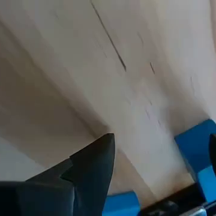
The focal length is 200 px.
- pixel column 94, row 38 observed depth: 7.6 cm.
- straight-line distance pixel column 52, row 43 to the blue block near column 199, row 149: 9.9 cm.
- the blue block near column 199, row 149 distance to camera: 11.4 cm.
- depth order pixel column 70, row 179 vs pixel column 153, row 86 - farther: Pixel column 153, row 86.
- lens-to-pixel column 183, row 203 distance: 17.3 cm.
